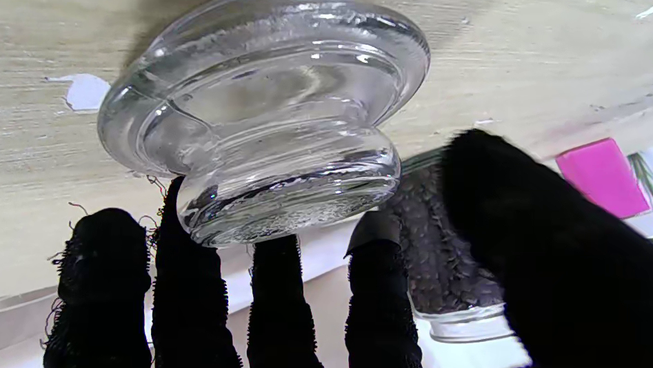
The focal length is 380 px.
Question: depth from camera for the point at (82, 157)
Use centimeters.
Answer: 13.4cm

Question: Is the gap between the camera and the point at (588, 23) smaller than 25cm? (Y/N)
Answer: Y

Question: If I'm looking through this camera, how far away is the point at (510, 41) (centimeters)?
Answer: 15.7cm

